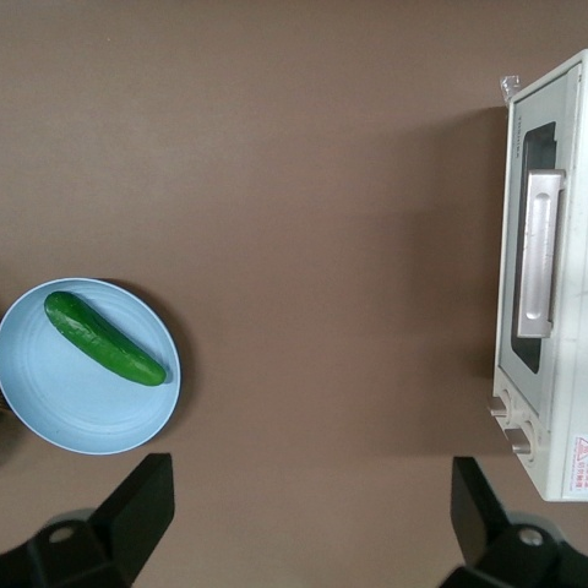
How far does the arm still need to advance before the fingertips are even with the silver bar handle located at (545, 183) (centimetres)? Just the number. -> 22.2
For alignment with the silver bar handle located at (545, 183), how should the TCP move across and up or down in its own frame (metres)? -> right 0.158; up 0.111
